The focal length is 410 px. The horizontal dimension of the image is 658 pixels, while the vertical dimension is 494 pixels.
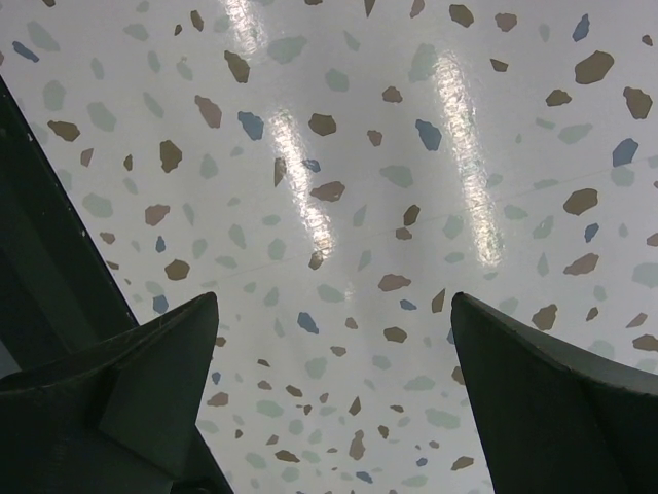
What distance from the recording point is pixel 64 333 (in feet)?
0.995

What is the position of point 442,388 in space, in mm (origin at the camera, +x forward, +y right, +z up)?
(289, 76, -97)

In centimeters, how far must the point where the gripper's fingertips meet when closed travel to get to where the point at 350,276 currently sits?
11.6

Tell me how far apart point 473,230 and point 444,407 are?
0.445 ft

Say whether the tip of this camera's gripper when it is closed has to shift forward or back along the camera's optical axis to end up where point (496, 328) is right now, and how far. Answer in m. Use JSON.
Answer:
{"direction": "back", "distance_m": 0.041}

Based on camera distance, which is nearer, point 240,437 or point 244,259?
point 244,259

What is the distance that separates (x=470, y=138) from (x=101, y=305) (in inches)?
10.84

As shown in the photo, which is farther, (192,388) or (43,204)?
(43,204)

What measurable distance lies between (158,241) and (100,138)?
73 mm

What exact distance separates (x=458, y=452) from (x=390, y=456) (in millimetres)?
52

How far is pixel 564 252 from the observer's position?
0.800ft

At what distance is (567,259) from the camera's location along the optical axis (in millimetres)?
245

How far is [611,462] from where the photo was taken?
6.4cm

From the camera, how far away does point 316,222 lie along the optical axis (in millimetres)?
255

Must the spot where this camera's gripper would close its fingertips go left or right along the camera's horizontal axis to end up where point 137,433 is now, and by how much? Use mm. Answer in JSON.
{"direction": "left", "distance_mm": 43}

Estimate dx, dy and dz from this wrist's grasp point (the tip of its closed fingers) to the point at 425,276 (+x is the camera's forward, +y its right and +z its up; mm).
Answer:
(110, 58, 3)

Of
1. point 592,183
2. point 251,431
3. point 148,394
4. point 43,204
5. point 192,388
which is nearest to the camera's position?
point 148,394

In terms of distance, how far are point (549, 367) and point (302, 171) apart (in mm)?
189

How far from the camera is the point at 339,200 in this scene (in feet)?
0.813

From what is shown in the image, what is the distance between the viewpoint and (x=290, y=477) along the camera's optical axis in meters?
0.337

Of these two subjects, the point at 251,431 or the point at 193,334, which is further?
the point at 251,431

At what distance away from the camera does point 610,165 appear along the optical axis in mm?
223

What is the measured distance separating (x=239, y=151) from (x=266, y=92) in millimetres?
39

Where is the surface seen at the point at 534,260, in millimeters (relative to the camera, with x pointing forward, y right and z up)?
(248, 121, -5)

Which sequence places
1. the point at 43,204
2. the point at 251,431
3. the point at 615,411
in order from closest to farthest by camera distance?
the point at 615,411
the point at 43,204
the point at 251,431

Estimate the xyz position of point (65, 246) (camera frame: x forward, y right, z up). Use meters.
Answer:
(0.278, -0.189, 0.005)

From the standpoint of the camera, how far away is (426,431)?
0.305 meters
